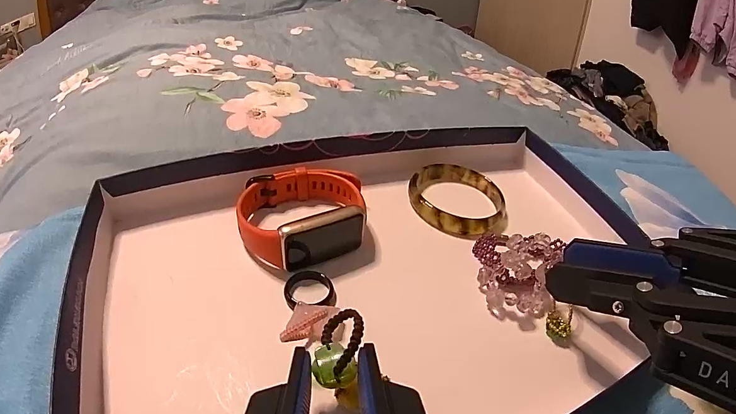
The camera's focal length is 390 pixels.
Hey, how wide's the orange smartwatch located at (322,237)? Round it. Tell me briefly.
Roughly 6 cm.
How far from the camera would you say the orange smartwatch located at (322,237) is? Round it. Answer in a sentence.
Its depth is about 18 cm.
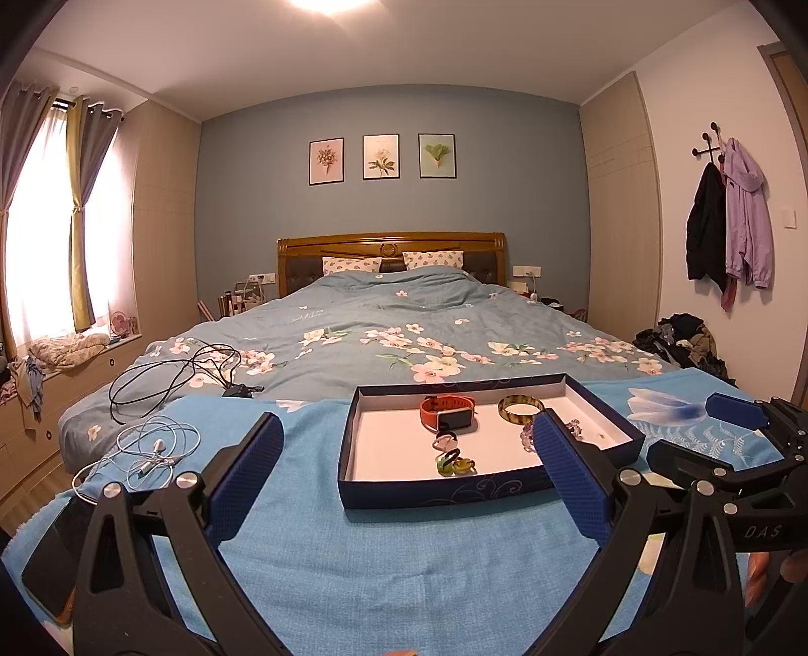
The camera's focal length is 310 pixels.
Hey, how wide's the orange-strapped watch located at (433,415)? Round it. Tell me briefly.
Roughly 6 cm.
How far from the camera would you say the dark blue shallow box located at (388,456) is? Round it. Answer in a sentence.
Its depth is about 30 cm.
